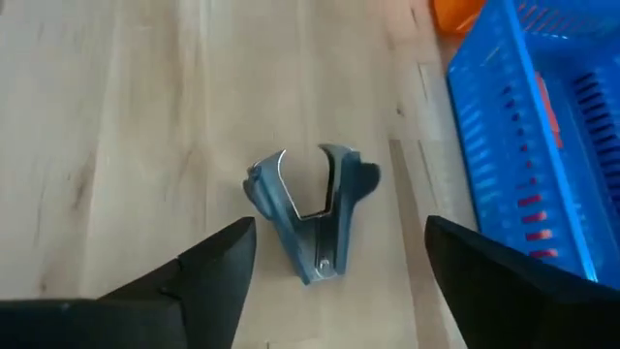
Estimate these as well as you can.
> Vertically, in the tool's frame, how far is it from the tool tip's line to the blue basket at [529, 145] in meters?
0.023 metres up
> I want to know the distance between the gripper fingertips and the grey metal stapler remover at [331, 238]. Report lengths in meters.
0.020 metres
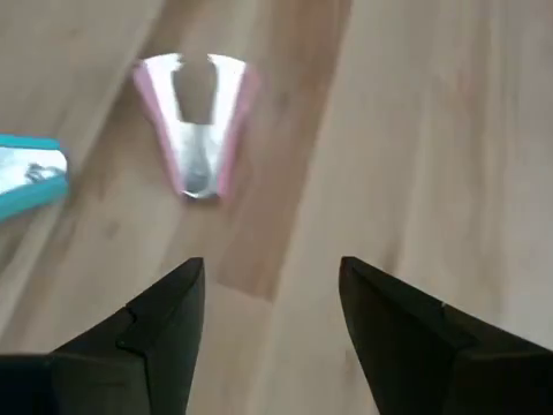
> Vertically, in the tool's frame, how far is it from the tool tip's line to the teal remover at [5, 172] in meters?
0.021 metres up
